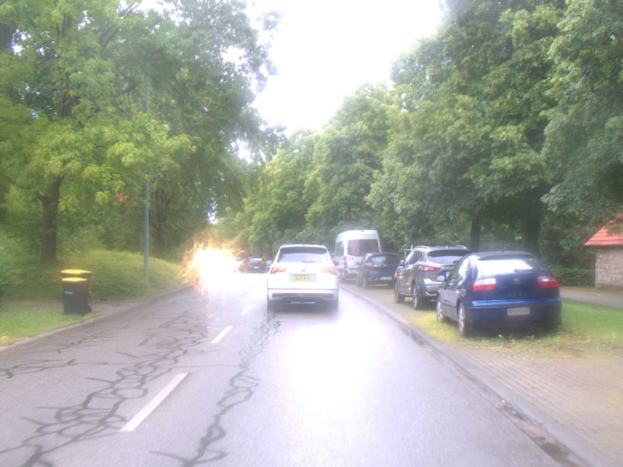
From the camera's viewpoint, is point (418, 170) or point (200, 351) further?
point (418, 170)

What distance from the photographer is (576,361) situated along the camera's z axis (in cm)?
976

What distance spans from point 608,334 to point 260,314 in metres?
8.42

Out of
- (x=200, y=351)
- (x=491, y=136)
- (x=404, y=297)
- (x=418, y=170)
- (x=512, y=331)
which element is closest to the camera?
(x=200, y=351)

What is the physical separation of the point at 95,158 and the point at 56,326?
7728mm

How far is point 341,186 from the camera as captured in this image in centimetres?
6083

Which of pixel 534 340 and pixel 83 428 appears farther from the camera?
pixel 534 340

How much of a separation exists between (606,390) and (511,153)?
17.8 meters

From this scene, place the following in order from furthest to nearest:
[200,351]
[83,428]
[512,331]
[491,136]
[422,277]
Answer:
[491,136]
[422,277]
[512,331]
[200,351]
[83,428]

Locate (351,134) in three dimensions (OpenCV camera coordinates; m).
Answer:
(3.30, -7.68, 60.82)

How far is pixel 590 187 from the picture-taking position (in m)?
17.6

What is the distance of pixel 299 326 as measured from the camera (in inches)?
583

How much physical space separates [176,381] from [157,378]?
0.41 metres

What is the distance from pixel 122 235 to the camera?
47.9m

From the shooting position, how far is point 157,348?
38.6ft

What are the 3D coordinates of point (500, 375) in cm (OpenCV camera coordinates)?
(228, 163, 892)

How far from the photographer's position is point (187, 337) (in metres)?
13.0

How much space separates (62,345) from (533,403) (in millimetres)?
8364

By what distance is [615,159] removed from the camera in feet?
54.4

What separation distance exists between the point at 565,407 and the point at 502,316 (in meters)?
5.36

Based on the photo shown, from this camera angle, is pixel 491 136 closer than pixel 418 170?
Yes

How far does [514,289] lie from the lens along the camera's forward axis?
12.2m

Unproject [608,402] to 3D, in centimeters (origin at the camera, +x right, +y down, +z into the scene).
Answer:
(288, 156, 713)
